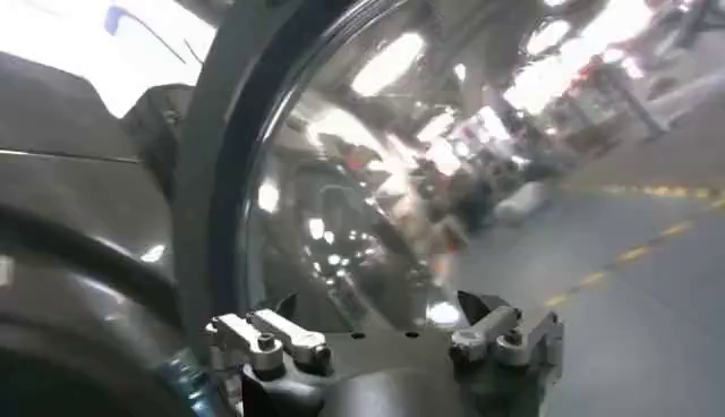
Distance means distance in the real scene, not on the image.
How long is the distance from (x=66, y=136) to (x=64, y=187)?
7.2cm

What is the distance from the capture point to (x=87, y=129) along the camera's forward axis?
42.2 cm

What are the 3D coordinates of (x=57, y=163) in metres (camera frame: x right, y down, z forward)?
(-0.295, -0.044, 0.361)

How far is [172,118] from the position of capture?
22.09 inches

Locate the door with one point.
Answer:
[341,193]

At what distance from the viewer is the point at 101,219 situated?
367mm

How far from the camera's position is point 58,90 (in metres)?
0.42

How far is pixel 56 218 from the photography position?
329 millimetres

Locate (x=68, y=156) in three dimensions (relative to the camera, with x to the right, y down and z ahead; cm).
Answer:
(-29.7, -5.3, 37.8)

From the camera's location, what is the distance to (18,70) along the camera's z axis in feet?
1.28

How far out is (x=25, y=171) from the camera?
1.080 ft

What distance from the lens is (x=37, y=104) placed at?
383 mm
